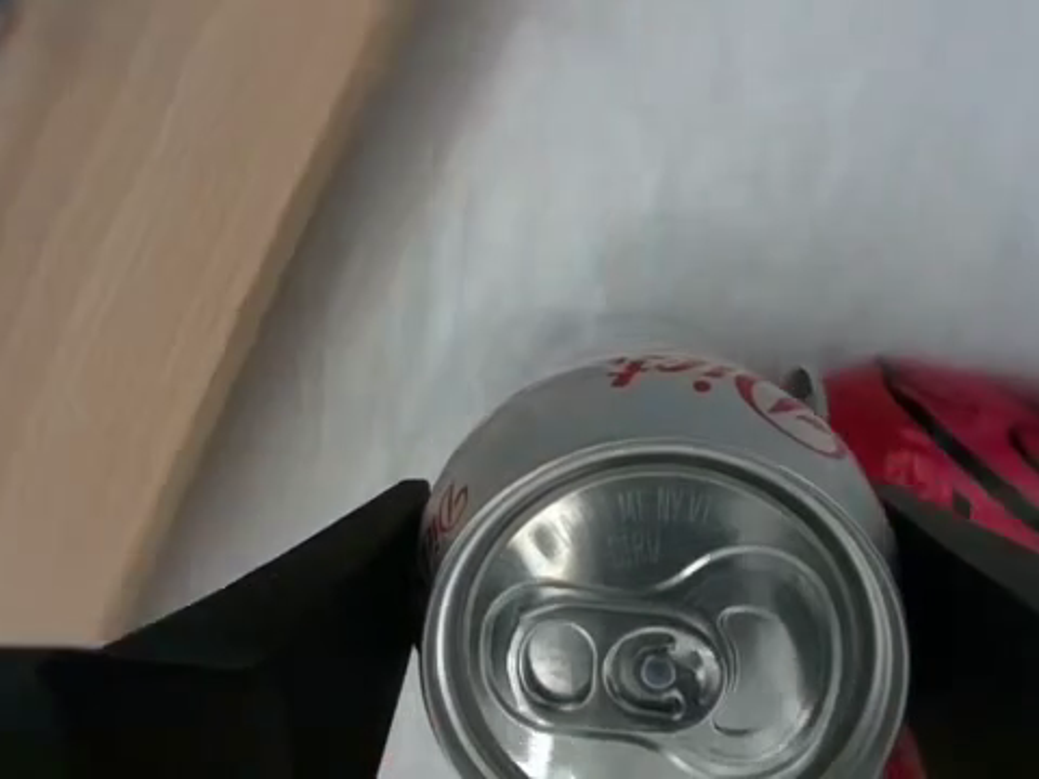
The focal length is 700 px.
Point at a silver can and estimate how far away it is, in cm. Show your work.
Pixel: (663, 583)
Opposite edges: (421, 564), (895, 564)
Size in the image = 895 − 421 = 474 px
True size ≈ 5.5 cm
Distance = focal length × true size ÷ size in the image = 700 × 5.5 ÷ 474 = 8.1 cm
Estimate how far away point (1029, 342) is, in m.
0.18
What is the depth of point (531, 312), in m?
0.20
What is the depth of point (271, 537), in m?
0.22
